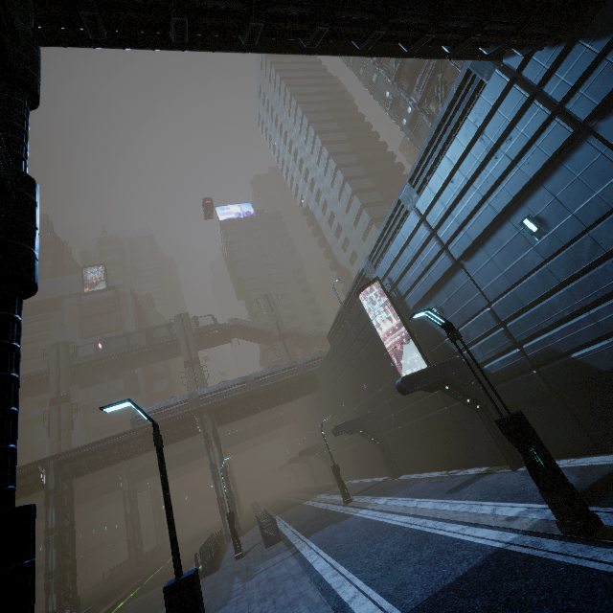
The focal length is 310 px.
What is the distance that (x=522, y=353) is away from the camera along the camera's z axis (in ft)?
38.5

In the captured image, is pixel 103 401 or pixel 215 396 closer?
pixel 215 396

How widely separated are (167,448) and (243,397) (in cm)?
1749

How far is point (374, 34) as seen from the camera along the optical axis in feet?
21.2

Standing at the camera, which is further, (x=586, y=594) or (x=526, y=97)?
(x=526, y=97)

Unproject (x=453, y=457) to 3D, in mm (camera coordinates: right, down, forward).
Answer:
(8230, 8444, 17156)

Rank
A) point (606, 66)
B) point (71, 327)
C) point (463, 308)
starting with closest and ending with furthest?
point (606, 66) < point (463, 308) < point (71, 327)

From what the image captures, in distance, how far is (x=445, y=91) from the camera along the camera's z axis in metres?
25.2

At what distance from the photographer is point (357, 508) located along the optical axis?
60.6 ft

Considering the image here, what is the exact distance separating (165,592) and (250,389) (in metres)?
29.2

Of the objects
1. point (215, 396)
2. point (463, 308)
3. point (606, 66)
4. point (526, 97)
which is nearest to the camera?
point (606, 66)

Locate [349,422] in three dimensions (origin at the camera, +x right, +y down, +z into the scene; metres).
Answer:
(3.33, 9.09, 23.95)

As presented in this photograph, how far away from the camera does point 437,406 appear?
1708 centimetres

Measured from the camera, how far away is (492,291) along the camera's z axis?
12.5m

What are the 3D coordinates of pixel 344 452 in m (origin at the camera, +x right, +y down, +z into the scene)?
(4.14, 15.98, 33.53)

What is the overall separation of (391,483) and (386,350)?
9.55 metres

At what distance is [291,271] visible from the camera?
75.0 m

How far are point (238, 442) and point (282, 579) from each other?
40816mm

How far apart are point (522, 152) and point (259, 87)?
259ft

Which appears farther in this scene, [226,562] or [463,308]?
[226,562]

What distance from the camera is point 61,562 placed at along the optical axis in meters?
26.7

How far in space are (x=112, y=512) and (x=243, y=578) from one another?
2977 inches

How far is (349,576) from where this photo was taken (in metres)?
9.32
